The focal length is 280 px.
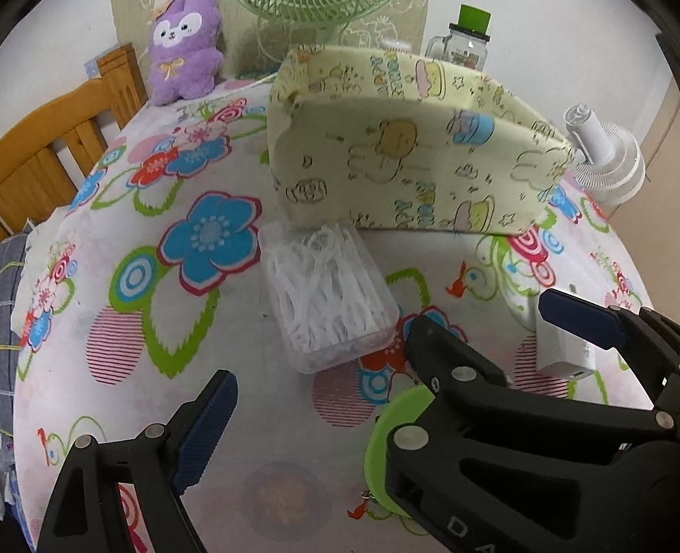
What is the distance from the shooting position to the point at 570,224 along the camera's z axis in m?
0.233

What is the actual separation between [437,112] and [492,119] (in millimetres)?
34

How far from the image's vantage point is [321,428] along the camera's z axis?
0.415 feet

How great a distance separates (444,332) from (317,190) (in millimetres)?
106

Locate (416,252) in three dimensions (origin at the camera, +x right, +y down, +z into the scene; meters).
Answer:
(0.053, -0.017, 0.189)

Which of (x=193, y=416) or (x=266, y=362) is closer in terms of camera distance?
(x=193, y=416)

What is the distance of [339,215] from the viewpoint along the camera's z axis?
0.176 m

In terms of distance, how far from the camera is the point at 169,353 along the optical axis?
140mm

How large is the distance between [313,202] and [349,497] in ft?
0.538

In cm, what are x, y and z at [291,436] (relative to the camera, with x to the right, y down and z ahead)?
(-2.4, 8.0, 12.3)

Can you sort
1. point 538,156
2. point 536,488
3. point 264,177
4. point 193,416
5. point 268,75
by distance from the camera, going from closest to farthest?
point 536,488, point 193,416, point 538,156, point 264,177, point 268,75

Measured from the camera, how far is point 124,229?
0.191 metres

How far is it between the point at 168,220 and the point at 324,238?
13.5 centimetres

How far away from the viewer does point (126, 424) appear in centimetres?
11.2

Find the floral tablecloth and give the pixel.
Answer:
(118, 261)

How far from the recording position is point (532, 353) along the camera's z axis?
0.153m

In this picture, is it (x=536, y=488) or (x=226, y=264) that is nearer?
(x=536, y=488)

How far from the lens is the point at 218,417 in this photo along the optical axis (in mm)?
84
